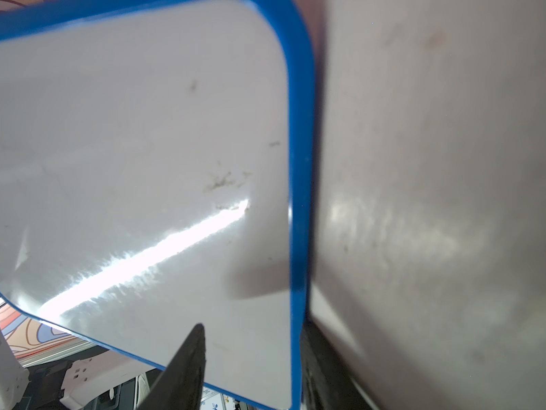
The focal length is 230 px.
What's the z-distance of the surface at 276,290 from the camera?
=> 9.8 centimetres
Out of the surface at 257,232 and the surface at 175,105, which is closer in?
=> the surface at 175,105
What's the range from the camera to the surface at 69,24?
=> 6.0 centimetres
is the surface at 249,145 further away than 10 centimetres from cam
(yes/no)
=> no
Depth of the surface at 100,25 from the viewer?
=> 5.8 centimetres
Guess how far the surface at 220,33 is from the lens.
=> 5.2 centimetres
